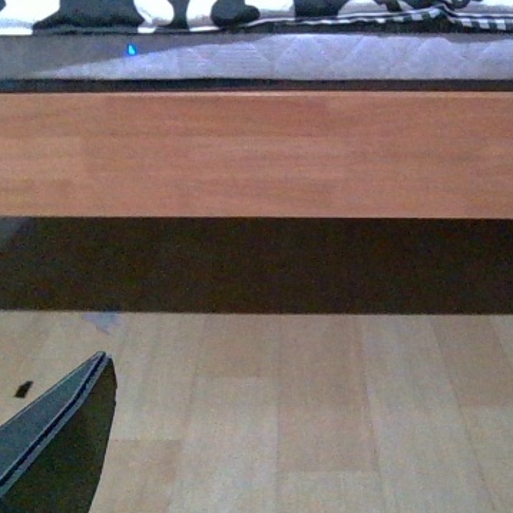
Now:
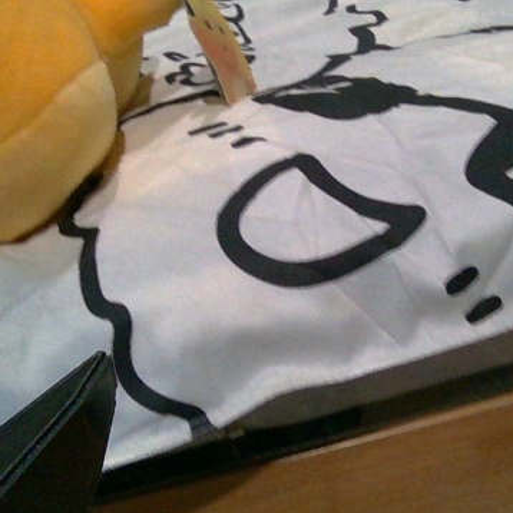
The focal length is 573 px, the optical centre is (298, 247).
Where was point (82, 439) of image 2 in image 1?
on the gripper
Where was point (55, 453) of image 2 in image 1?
on the gripper
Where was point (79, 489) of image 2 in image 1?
on the gripper
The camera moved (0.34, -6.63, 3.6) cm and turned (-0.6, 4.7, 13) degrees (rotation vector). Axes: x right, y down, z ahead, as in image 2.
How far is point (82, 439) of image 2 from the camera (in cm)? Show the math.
Same point in image 1: it moves with the camera, so can't triangulate
Depth ≈ 8.6 cm
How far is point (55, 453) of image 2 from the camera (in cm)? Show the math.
Same point in image 1: it moves with the camera, so can't triangulate
Depth ≈ 7.9 cm
